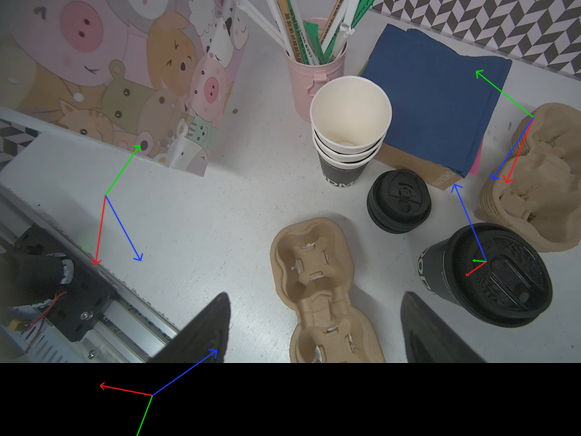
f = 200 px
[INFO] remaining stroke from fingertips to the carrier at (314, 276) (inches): 5.5
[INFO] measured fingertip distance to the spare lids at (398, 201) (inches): 9.2
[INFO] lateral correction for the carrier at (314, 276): right
